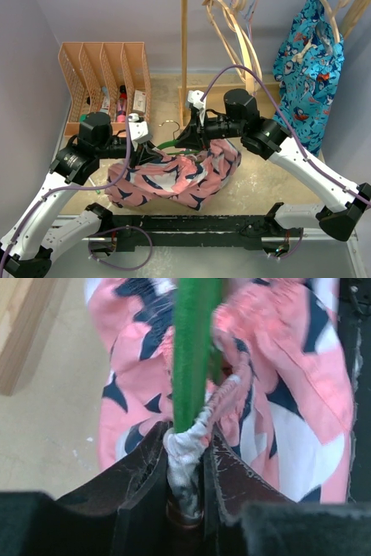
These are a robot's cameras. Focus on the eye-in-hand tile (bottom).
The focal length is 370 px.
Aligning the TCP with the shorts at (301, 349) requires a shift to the right.
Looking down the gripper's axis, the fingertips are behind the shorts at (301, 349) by 7 centimeters.
